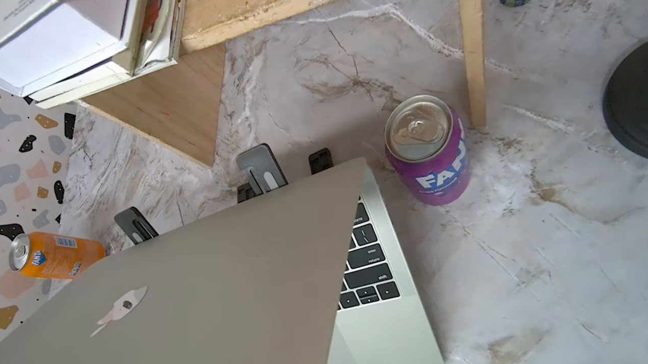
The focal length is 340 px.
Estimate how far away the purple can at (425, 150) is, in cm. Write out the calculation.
Physical size: about 6.1 cm
Edges: (388, 158), (464, 143)
Apparent size = sqrt((464 - 388)^2 + (158 - 143)^2) = 77 px
Depth = focal length * physical size / apparent size = 340 * 6.1 / 77 = 26.9 cm
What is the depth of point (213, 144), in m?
0.53
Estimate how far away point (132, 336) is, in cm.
17.7
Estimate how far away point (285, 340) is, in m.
0.12
